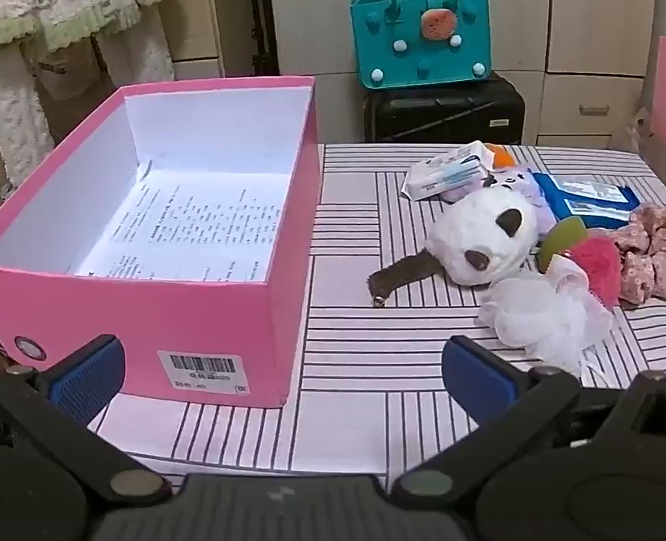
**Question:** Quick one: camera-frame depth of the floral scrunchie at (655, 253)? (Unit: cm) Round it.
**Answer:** 35 cm.

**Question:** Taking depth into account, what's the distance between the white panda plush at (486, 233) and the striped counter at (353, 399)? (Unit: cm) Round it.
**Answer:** 15 cm.

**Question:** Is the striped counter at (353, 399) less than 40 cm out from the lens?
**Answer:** Yes.

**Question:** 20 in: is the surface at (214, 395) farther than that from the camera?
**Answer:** No.

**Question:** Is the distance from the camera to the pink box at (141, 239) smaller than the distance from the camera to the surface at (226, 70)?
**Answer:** Yes.

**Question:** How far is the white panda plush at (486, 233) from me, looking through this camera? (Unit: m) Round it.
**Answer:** 0.34 m.

